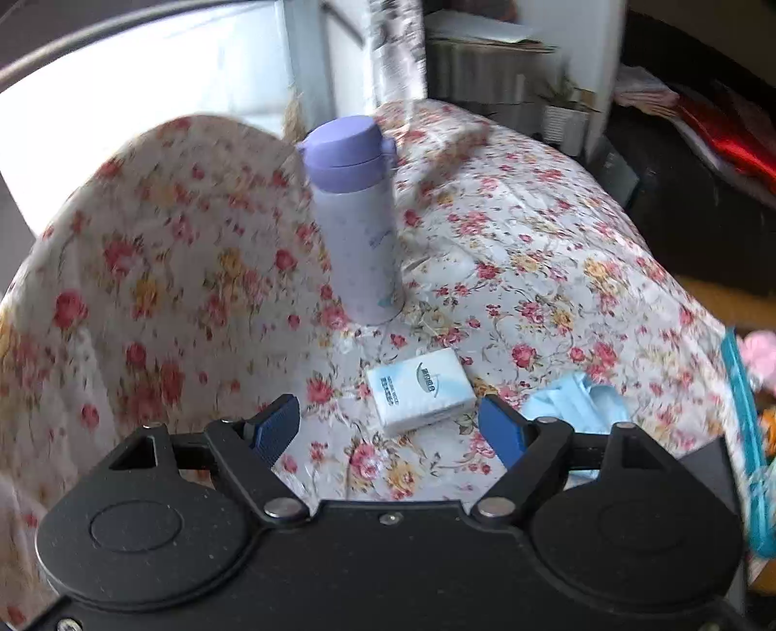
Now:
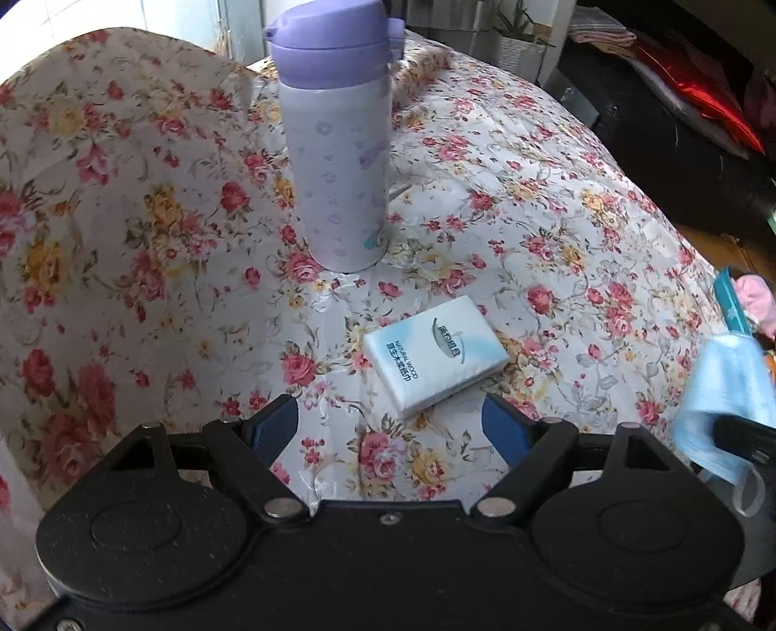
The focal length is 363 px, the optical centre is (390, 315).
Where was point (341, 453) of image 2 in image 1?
[338, 455]
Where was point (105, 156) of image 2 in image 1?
[191, 223]
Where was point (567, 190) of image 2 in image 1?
[571, 259]
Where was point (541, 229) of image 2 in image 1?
[537, 296]
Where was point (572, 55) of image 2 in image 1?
[617, 119]
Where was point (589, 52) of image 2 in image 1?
[633, 114]
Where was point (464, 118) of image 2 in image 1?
[489, 195]
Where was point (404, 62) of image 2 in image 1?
[439, 143]
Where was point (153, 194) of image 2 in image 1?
[223, 254]
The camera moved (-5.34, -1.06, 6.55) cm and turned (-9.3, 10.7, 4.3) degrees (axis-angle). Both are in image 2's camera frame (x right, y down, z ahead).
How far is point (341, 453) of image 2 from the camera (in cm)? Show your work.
Match in image 1: (338, 455)
Lens distortion: too large to triangulate
Depth ≈ 19.3 cm
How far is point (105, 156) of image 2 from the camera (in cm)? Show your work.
Match in image 1: (191, 223)
Lens distortion: too large to triangulate
Depth ≈ 12.9 cm
